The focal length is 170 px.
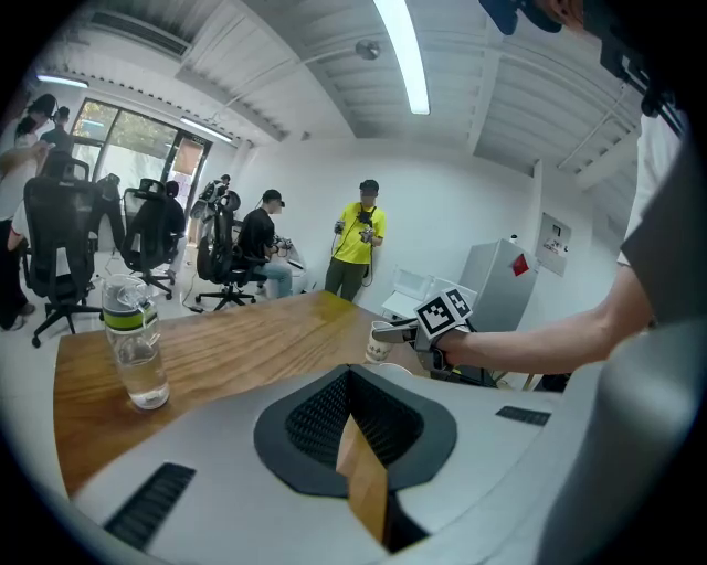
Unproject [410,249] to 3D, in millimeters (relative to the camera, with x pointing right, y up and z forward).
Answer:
(748, 366, 2020)

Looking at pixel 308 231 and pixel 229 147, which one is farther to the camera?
pixel 229 147

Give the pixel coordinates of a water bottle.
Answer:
[133,344]

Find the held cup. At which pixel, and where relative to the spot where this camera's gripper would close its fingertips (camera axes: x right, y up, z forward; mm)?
[380, 344], offset (59, -97, 252)

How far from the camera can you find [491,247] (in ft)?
3.991

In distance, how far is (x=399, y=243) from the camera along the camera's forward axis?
2.070 meters

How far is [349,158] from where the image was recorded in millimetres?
2298

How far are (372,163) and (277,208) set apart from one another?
154.6 cm

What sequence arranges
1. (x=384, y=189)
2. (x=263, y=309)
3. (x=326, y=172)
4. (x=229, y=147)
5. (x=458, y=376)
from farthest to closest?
(x=229, y=147)
(x=326, y=172)
(x=384, y=189)
(x=458, y=376)
(x=263, y=309)

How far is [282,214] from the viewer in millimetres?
2808

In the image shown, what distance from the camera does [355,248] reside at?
1.653 meters

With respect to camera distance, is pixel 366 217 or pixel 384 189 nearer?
pixel 366 217

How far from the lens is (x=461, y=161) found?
1697 millimetres

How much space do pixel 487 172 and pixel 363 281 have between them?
7.328 ft

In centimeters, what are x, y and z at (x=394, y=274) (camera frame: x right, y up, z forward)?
(42.3, 4.5, 157.6)

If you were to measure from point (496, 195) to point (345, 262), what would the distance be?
2072 millimetres

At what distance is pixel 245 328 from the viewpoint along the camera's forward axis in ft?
1.276

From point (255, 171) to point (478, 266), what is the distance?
4518 mm

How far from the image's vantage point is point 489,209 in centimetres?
161.0
